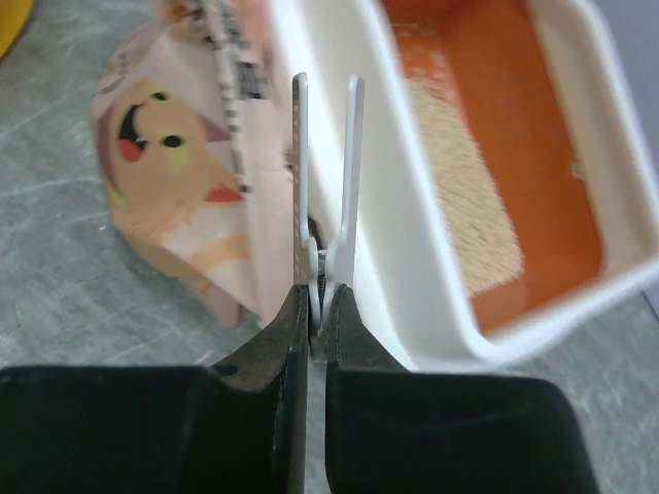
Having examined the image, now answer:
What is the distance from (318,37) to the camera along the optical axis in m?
0.26

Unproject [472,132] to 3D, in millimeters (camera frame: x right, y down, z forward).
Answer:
(155, -129, 463)

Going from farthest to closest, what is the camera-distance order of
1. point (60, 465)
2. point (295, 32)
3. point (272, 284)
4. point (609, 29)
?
point (609, 29)
point (295, 32)
point (272, 284)
point (60, 465)

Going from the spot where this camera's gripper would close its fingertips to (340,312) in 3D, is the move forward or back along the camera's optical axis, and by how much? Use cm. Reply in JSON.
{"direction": "back", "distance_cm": 3.7}

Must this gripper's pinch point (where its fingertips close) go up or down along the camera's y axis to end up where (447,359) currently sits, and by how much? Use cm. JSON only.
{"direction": "down", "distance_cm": 5.2}

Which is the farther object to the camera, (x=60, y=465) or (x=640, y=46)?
(x=640, y=46)

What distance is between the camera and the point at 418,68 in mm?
450

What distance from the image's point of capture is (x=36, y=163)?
11.34 inches

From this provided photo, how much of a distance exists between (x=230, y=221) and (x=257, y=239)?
0.04 m

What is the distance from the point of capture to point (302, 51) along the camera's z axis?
268 millimetres

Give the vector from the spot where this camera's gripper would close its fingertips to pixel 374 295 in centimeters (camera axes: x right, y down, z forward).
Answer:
(2.9, 1.5, 11.5)

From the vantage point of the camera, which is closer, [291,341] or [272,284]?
[291,341]

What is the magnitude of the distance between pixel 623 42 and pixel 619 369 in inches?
16.06

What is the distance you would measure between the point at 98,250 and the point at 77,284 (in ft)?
0.09

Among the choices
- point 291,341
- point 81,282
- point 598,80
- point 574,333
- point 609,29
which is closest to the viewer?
point 291,341

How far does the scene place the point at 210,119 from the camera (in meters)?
0.22

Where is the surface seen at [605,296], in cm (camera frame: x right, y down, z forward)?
(18.6, 3.6, 27.7)

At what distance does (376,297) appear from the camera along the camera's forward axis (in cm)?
26.4

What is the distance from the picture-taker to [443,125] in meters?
0.45

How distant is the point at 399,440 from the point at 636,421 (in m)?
0.68

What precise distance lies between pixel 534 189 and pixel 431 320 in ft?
0.85

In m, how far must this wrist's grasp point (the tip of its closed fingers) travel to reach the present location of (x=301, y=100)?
0.09

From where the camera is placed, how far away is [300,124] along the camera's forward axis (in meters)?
0.18

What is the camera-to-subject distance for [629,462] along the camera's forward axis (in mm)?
518

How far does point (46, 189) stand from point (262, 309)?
0.655ft

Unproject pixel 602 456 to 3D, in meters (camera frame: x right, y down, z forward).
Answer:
(0.331, 0.264, 0.498)

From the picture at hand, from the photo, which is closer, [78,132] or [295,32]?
[295,32]
